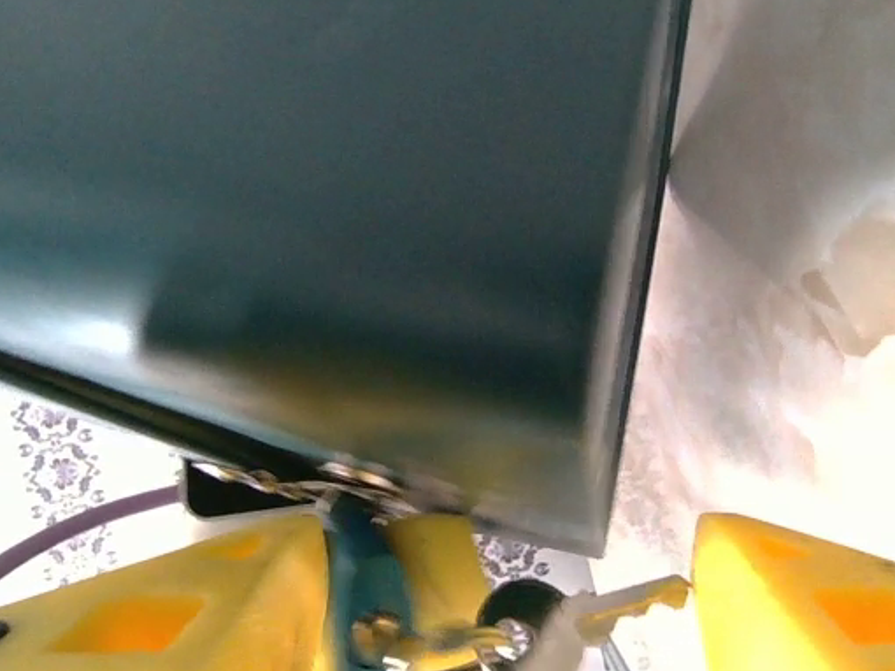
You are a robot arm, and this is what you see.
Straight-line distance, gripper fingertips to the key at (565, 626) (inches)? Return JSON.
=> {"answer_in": 0.5}
